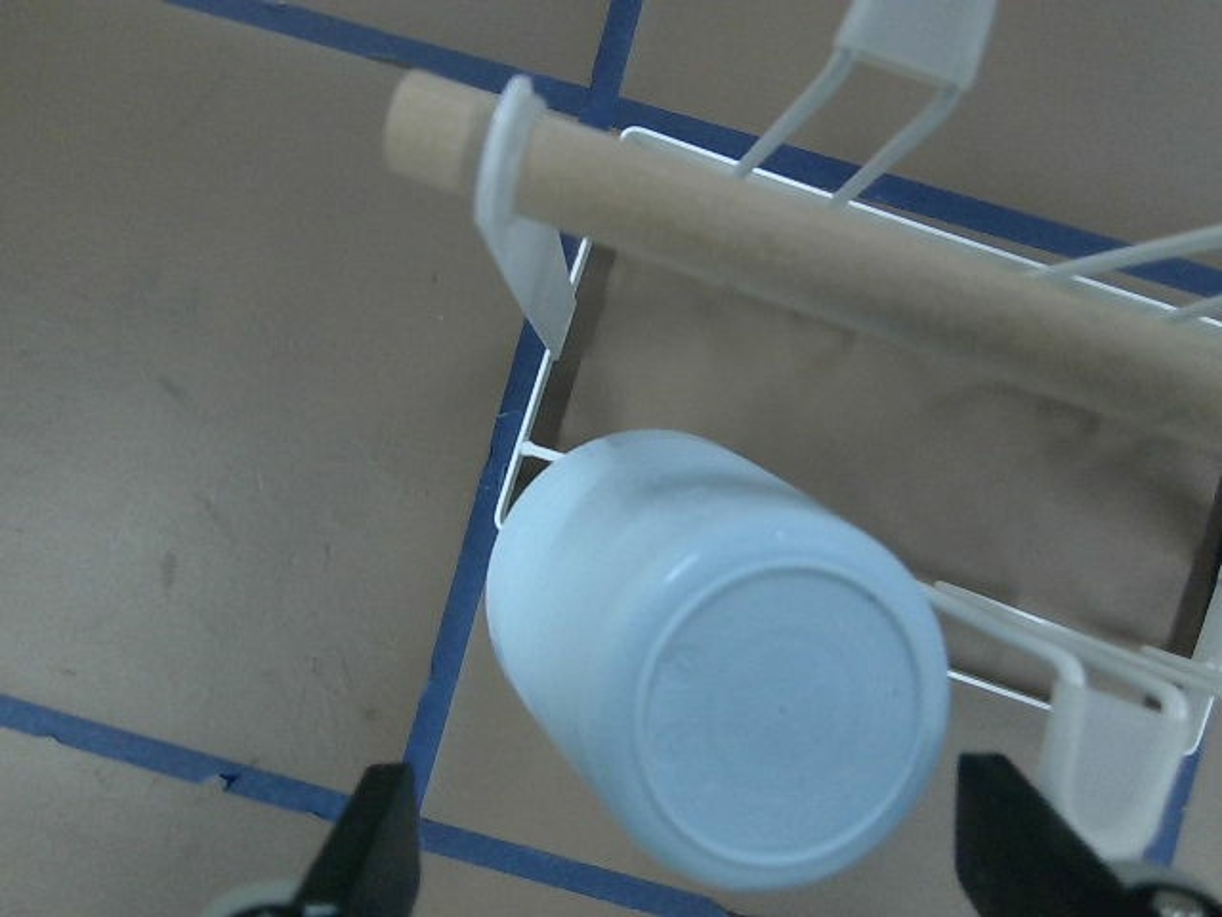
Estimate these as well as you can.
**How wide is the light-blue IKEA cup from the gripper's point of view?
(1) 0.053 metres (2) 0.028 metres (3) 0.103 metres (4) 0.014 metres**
1

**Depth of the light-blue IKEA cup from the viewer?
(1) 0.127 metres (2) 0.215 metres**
1

